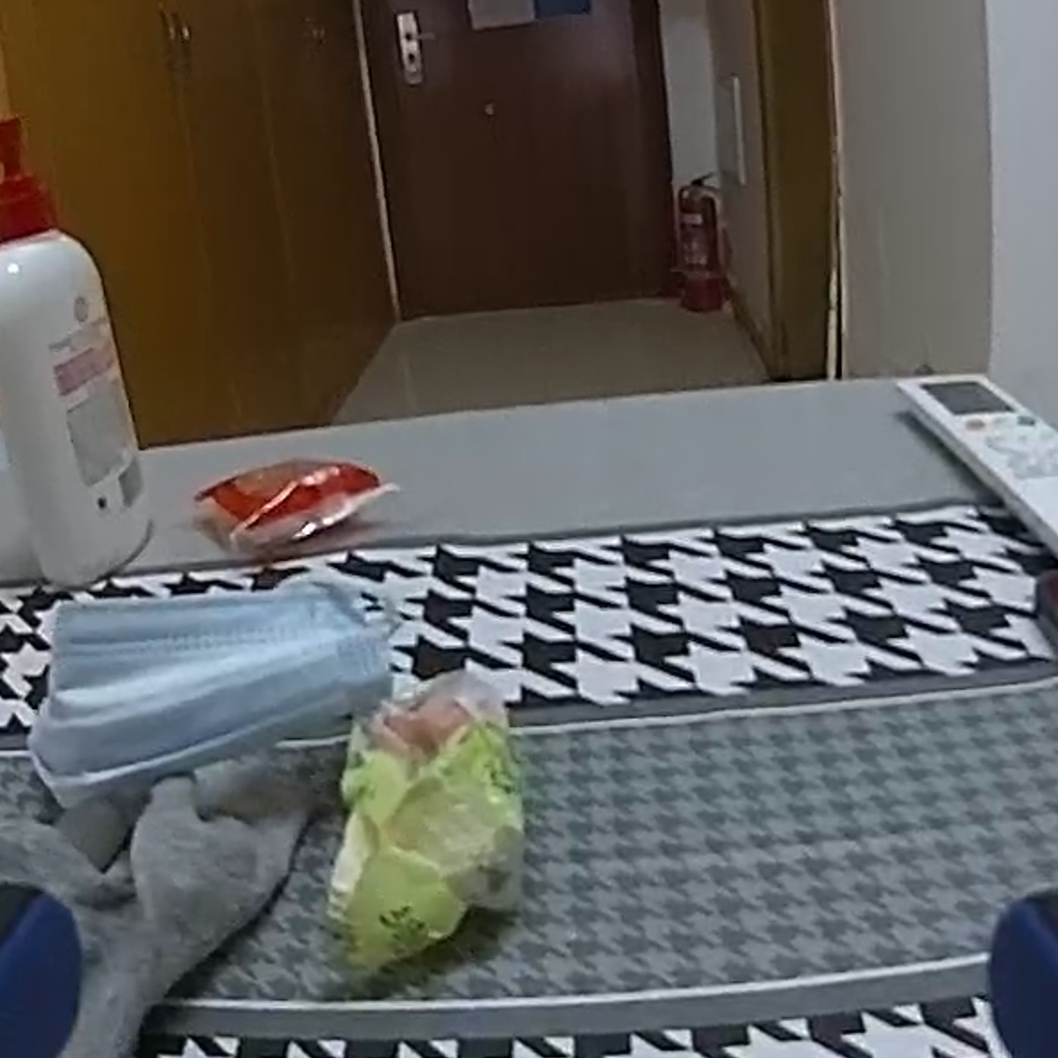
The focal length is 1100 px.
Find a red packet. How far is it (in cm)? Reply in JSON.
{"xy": [288, 499], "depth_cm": 43.8}
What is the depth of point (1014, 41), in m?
1.106
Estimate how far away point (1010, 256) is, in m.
1.230
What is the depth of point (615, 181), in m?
3.717
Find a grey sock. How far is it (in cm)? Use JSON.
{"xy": [158, 890], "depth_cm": 22.2}
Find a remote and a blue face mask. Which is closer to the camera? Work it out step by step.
Remote: at (1039, 465), depth ≈ 39.9 cm
Blue face mask: at (211, 683), depth ≈ 25.9 cm
Comparison: 25.9 < 39.9
Closer to the camera: blue face mask
